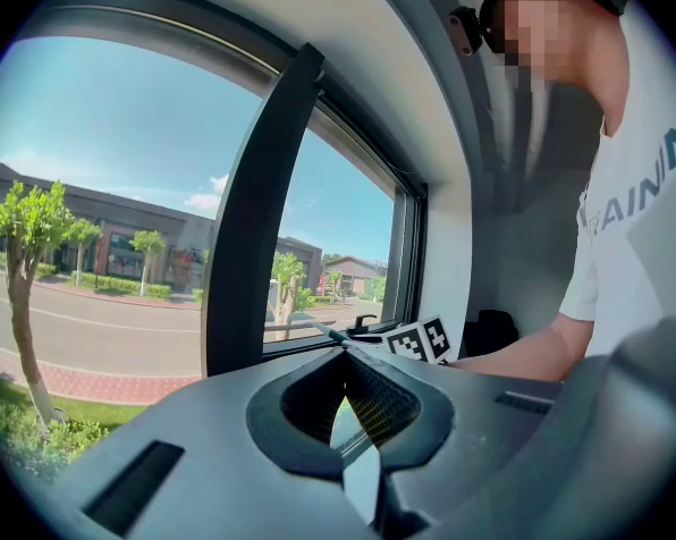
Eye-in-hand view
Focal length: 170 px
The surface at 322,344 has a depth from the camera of 516 mm.
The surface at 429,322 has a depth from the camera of 228 mm.
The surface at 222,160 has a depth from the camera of 293 mm.
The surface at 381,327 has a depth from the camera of 801 mm.
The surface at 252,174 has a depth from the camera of 275 mm.
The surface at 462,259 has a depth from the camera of 786 mm.
